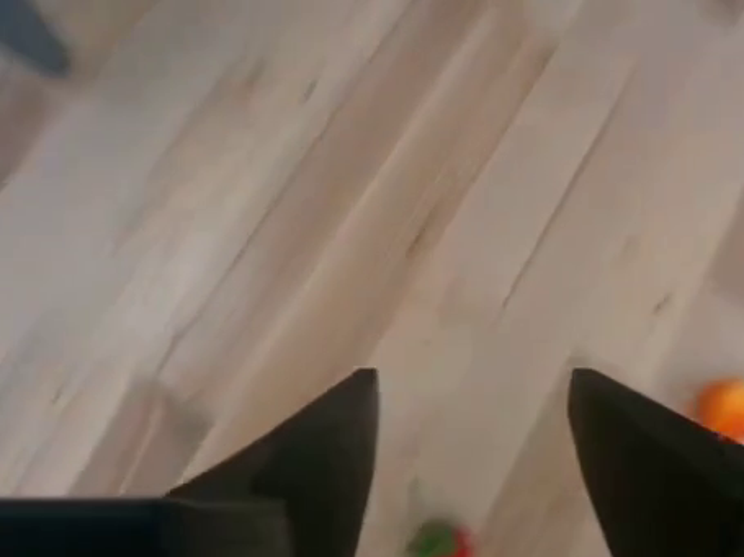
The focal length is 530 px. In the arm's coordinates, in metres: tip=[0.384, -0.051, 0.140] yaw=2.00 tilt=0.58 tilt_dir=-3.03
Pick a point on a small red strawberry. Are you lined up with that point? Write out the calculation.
Small red strawberry: pixel (440, 544)
Where the gripper would land: (393, 400)
Error right in the image ≈ 0.021 m
Error up in the image ≈ -0.064 m
Image right, in the arm's axes = (cos(yaw), sin(yaw)) = (cos(2.00), sin(2.00)) = (-0.416, 0.909)
Image up, in the arm's axes = (-sin(yaw), cos(yaw)) = (-0.909, -0.416)
Move = error right × image right + error up × image up = 0.021 × (-0.416, 0.909) + (-0.064) × (-0.909, -0.416) = (0.049, 0.046) m
New position = tip + move = (0.384, -0.051) + (0.049, 0.046) = (0.433, -0.005) m
Length of the move = √(0.049² + 0.046²) = 0.067 m
Lined up (within 0.02 m)? 0.067 ≥ 0.02, so no
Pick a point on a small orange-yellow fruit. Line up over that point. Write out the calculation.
Small orange-yellow fruit: pixel (735, 410)
Where the gripper would land: (393, 400)
Error right in the image ≈ 0.167 m
Error up in the image ≈ -0.005 m
Image right, in the arm's axes = (cos(yaw), sin(yaw)) = (cos(2.00), sin(2.00)) = (-0.416, 0.909)
Image up, in the arm's axes = (-sin(yaw), cos(yaw)) = (-0.909, -0.416)
Move = error right × image right + error up × image up = 0.167 × (-0.416, 0.909) + (-0.005) × (-0.909, -0.416) = (-0.065, 0.154) m
New position = tip + move = (0.384, -0.051) + (-0.065, 0.154) = (0.319, 0.103) m
Length of the move = √((-0.065)² + 0.154²) = 0.167 m
Lined up already (within 0.02 m)? 0.167 ≥ 0.02, so no
